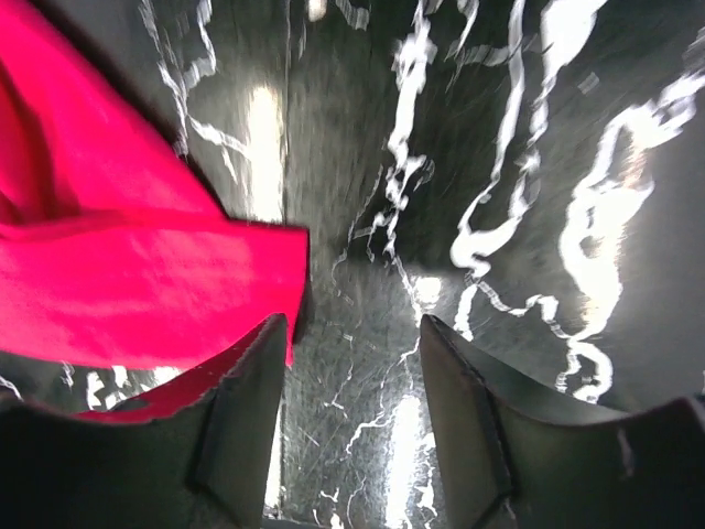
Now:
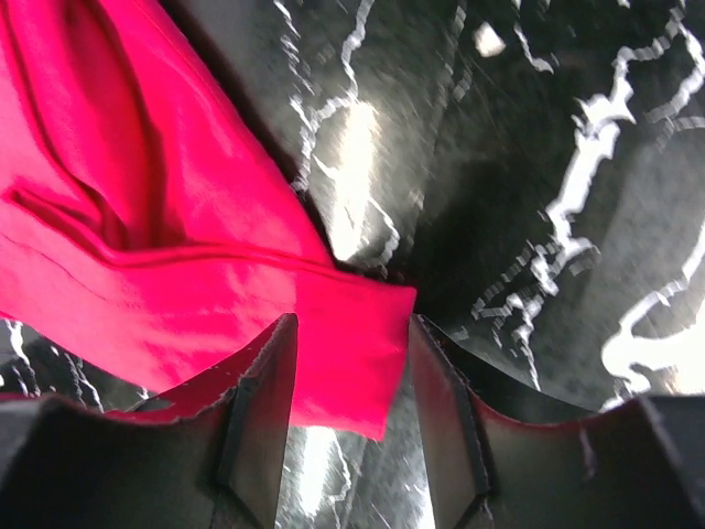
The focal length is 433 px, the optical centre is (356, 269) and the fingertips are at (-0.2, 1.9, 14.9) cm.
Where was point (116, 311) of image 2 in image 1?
[23, 287]
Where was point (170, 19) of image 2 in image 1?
[34, 8]
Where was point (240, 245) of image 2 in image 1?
[136, 208]
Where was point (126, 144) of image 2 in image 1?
[4, 128]
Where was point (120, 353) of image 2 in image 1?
[35, 330]
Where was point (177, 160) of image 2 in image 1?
[60, 136]
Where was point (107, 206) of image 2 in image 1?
out of view
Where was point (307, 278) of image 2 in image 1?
[208, 235]
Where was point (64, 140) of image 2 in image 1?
out of view
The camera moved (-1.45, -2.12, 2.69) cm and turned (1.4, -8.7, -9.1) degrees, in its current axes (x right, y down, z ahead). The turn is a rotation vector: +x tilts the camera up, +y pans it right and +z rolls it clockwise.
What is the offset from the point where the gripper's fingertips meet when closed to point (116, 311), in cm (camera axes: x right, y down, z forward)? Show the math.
Same point in image 1: (23, 287)
Lens distortion: small
Without the rotation = (23, 287) rotated by (-1.4, 8.7, 9.1) degrees = (118, 252)
Parallax in y = 252 - 311 = -59 px
Pixels from centre = 252 - 269 = -17 px
Depth = (focal length * move down - pixels from centre * move ahead) / parallax = (433 * (-2.12) - (-17) * 2.69) / (-59) = (-917.96 - (-45.73)) / (-59) = -872.23 / (-59) = 14.8 cm
Right of the camera = (x - centre x) * depth / focal length = (116 - 356) * 14.8 / 433 = -8.2 cm
Down from the camera = (y - centre y) * depth / focal length = (311 - 269) * 14.8 / 433 = 1.4 cm
From the fingertips = (right, down, depth) - fingertips = (-8.2, 1.4, 14.8) - (-0.2, 1.9, 14.9) = (-8.0, -0.5, -0.1) cm
Would closing now pinch that exact spot? no
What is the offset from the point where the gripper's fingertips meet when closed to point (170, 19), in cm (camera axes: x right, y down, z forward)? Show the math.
Same point in image 1: (34, 8)
Lens distortion: too large to triangulate
Depth ≈ 13.8 cm
Right of the camera ≈ -6.0 cm
Down from the camera ≈ -8.1 cm
From the fingertips = (right, down, depth) - fingertips = (-6.0, -8.1, 13.8) - (-0.2, 1.9, 14.9) = (-5.8, -10.0, -1.1) cm
Would closing now pinch that exact spot? no
